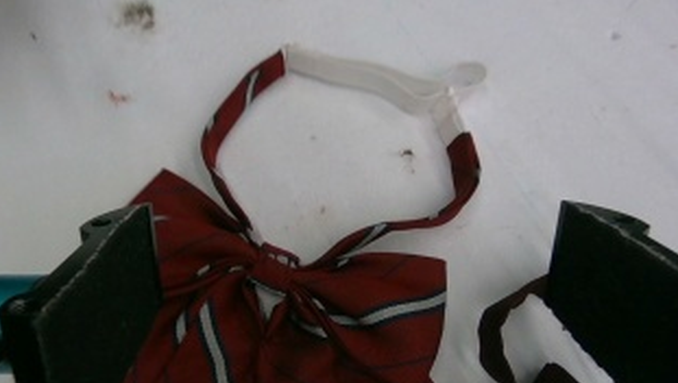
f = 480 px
**Question:** Depth to the scale, please.
**Answer:** not in this picture

